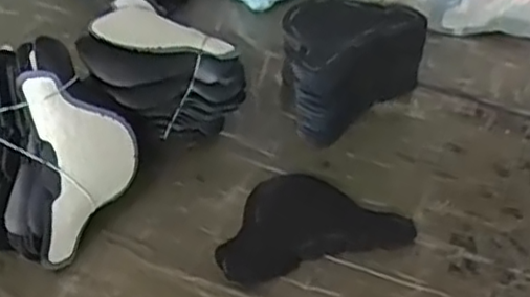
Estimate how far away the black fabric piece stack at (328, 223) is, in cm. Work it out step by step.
Endpoints: (220, 269), (411, 219)
Physical size ~ 14.8 cm
Apparent size = sqrt((411 - 220)**2 + (269 - 219)**2) = 197 px
Focal length ~ 710 px
Distance = focal length * physical size / apparent size = 710 * 14.8 / 197 = 53.3 cm
